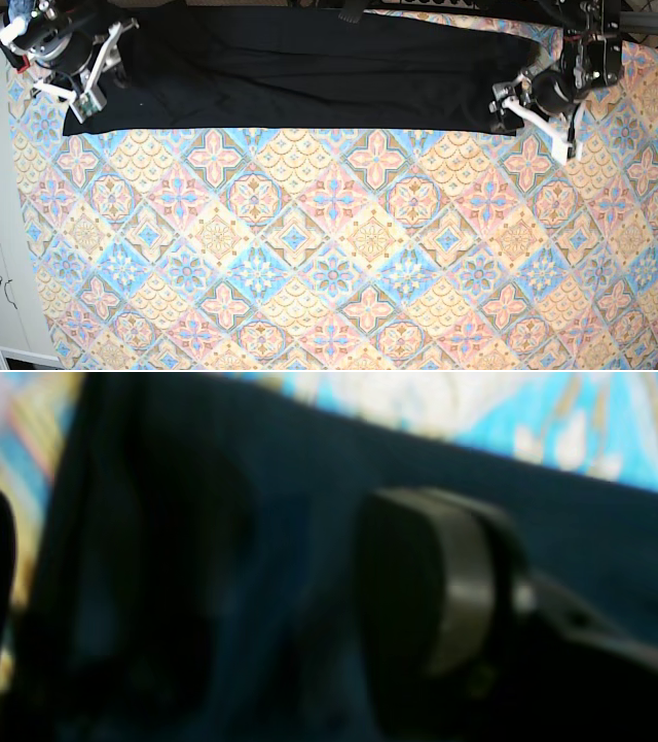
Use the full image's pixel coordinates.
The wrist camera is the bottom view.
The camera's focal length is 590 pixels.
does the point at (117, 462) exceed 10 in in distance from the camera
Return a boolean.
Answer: false
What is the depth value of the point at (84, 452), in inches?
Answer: I'd estimate 4.9 in.
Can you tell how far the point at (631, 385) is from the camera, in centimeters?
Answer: Roughly 21.4 cm from the viewpoint.
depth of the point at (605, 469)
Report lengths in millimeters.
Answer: The camera is 213 mm from the point at (605, 469).
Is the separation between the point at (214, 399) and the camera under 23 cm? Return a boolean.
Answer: true
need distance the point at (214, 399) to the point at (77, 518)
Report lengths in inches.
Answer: I get 1.7 in.
